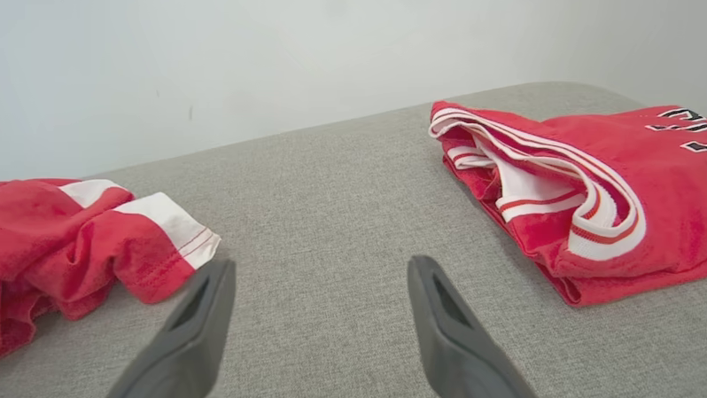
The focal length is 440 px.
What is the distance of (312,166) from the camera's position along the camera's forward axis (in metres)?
0.364

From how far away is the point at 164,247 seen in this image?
0.771ft

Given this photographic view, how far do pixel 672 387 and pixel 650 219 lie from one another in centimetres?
8.0

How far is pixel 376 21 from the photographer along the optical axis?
60.1cm

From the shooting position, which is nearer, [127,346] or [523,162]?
[127,346]

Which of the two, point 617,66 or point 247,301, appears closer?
point 247,301

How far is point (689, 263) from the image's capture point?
21.0cm

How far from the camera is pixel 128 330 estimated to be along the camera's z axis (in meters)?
0.224

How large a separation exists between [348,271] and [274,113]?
0.438 m

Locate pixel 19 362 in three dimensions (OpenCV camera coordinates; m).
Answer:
(-0.182, 0.087, 0.215)

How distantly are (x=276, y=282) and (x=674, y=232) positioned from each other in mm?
203

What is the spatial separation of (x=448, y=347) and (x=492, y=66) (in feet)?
2.063

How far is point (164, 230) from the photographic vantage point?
0.237 metres

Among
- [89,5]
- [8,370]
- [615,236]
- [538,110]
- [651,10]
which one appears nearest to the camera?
[615,236]

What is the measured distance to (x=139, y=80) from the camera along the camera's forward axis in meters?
0.590

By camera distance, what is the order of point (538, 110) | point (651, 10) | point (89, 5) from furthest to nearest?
point (651, 10)
point (89, 5)
point (538, 110)

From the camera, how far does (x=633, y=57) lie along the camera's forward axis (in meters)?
0.664

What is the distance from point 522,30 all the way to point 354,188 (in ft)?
1.453

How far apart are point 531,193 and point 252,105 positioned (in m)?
0.468

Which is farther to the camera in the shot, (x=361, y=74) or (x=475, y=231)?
(x=361, y=74)

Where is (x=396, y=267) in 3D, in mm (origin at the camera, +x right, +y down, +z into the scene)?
(24, 38, 240)

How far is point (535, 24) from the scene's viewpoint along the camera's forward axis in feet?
2.063

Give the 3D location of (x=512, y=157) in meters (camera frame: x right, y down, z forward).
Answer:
(0.091, -0.023, 0.257)
